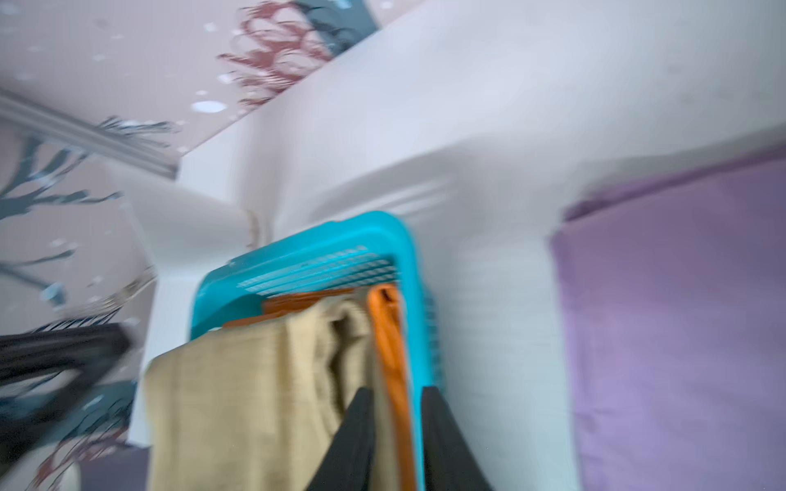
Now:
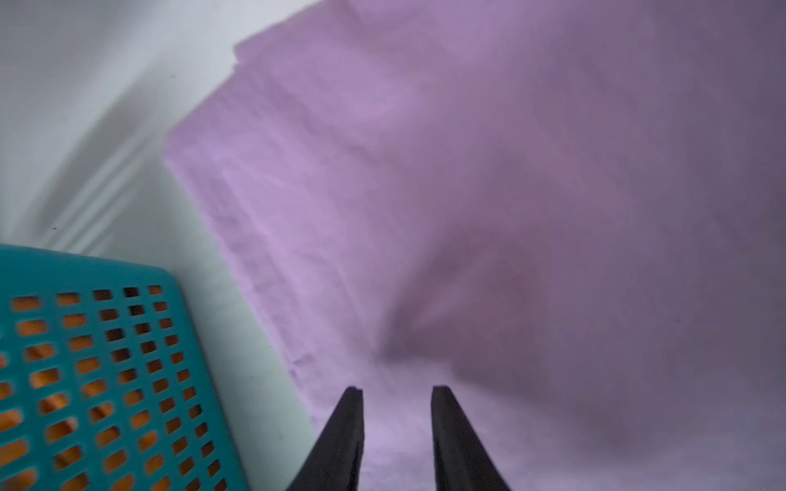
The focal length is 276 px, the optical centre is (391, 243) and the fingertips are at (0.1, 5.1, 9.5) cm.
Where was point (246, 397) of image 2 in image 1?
[471, 407]
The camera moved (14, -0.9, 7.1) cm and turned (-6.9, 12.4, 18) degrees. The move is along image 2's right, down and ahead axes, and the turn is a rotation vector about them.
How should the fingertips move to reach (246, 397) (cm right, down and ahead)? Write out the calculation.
Same point in image 1: (471, 407)
Lens distortion: small
With the camera's turn undone = (471, 407) rotated by (6.9, -12.4, -18) degrees = (444, 338)
Shift in x = 444 - 246 = 198 px
Pixels from centre = 444 - 391 = 53 px
Depth = (focal length * move right - pixels from centre * move ahead) / shift = (276 * 14 - 53 * 7.1) / 198 = (3864 - 376.3) / 198 = 3487.7 / 198 = 17.6 cm
Right of the camera ≈ -9.3 cm
Down from the camera ≈ 9.2 cm
From the fingertips = (right, down, depth) - fingertips = (-9.3, 9.2, 17.6) - (0.1, 5.1, 9.5) = (-9.4, 4.1, 8.1) cm
Between the fingers? no
